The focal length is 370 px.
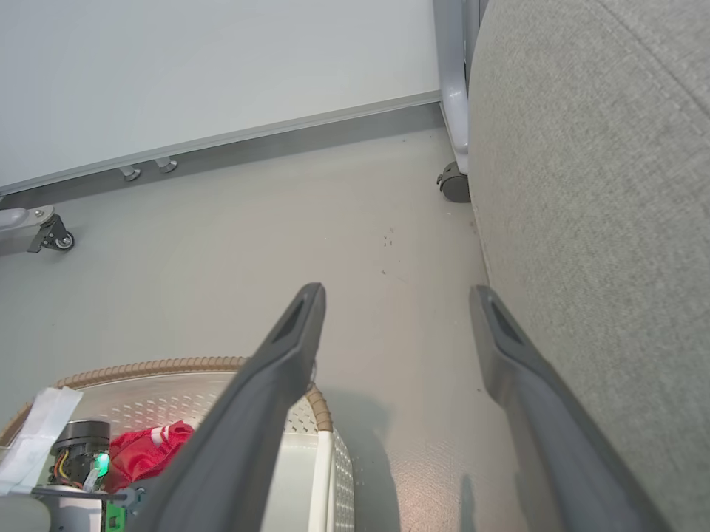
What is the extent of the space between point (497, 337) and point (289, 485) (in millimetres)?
358

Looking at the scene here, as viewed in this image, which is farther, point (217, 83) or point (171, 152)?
point (171, 152)

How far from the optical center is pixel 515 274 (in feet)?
0.685

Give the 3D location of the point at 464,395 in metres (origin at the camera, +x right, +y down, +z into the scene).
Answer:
(0.117, 0.138, 0.376)

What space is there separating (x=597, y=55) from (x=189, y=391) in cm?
37.5

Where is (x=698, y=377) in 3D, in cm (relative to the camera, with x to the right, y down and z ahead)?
(8.9, 2.9, 8.5)

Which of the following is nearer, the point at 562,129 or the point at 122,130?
the point at 562,129

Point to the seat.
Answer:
[651,222]

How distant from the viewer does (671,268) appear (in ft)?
0.319

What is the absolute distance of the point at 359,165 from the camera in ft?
2.106

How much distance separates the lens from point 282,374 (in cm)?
8.0

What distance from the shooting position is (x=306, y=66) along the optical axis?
22.56 inches

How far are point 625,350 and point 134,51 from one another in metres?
0.710

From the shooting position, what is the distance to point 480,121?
0.929 feet

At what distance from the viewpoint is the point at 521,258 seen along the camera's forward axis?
0.630 feet

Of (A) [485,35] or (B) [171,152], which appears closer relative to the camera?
(A) [485,35]

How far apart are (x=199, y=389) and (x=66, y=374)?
34.9 centimetres

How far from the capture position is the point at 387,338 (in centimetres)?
43.8

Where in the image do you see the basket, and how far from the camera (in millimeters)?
[154, 366], 313 millimeters
